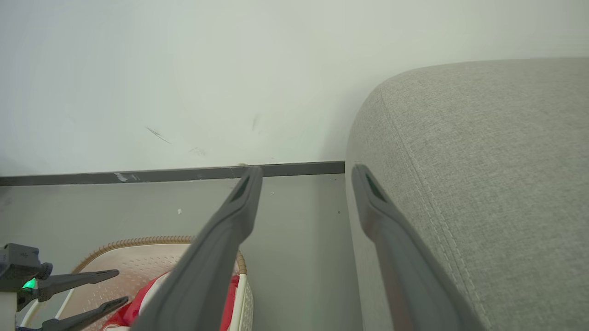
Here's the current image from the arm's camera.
### Give an estimate of the distance between pixel (443, 150) and pixel (68, 20).
[A] 0.354 meters
[B] 0.605 meters
[C] 0.208 meters
[B] 0.605 meters

### quick q: pixel (479, 75) farther from cam than pixel (75, 74)?
[A] Yes
[B] No
[B] No

### What's the depth to pixel (433, 103)?
[A] 0.234 meters
[B] 0.479 meters
[A] 0.234 meters

### Which object has the greater depth, pixel (303, 122) or pixel (443, 150)?
[A] pixel (303, 122)
[B] pixel (443, 150)
[A] pixel (303, 122)

### How far away does pixel (68, 20) sit from the point where this was shot?
[A] 0.264 meters
[B] 0.371 meters
[B] 0.371 meters

### Say whether pixel (433, 267) is located less than 0.1 meters from the camera that shot this.
[A] Yes
[B] No
[A] Yes

